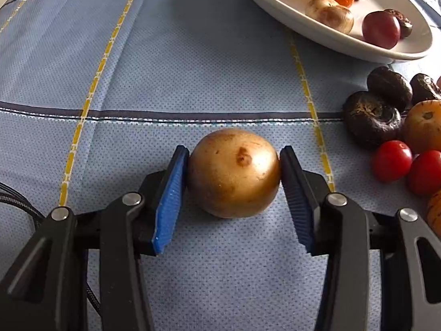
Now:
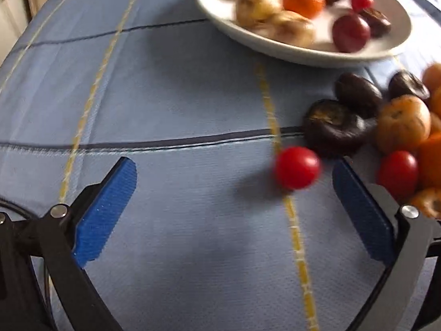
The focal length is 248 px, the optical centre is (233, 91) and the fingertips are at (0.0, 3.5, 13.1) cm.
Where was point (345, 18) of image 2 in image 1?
[377, 15]
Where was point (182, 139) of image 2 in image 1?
[217, 113]
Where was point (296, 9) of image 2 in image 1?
out of view
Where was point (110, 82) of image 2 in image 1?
[127, 43]
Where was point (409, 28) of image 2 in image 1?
[431, 35]
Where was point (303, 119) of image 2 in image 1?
[341, 107]
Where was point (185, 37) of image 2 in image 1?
[210, 6]
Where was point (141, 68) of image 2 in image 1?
[163, 32]
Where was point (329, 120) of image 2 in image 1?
[370, 111]
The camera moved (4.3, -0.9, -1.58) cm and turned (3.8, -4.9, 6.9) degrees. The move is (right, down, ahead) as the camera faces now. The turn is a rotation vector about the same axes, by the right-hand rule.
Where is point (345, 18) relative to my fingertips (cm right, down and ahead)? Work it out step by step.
In image 1: (377, 15)
Lens distortion: too large to triangulate
Estimated depth ≈ 20.1 cm
Right of the camera ≈ 10.1 cm
Down from the camera ≈ -6.6 cm
Offset = (right, down, depth) - fingertips = (10.1, -6.6, 20.1) - (0.0, 3.5, 13.1) = (10.1, -10.1, 7.0) cm
Would the fingertips close on that exact spot? no
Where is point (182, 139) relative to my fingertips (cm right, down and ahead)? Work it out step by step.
In image 1: (217, 113)
Lens distortion: small
Corrected for the turn = (217, 113) rotated by (-3.8, 4.9, -6.9) degrees = (242, 130)
Parallax in x = 242 - 182 = 60 px
Pixels from centre = 242 - 233 = 9 px
Depth = (focal length · move right - pixels from centre · move ahead) / parallax = (248 · 4.3 - 9 · (-1.58)) / 60 = (1066.4 - (-14.22)) / 60 = 1080.62 / 60 = 18.0 cm
Right of the camera ≈ -3.8 cm
Down from the camera ≈ 3.6 cm
Offset = (right, down, depth) - fingertips = (-3.8, 3.6, 18.0) - (0.0, 3.5, 13.1) = (-3.8, 0.1, 4.9) cm
Would the fingertips close on that exact spot? no
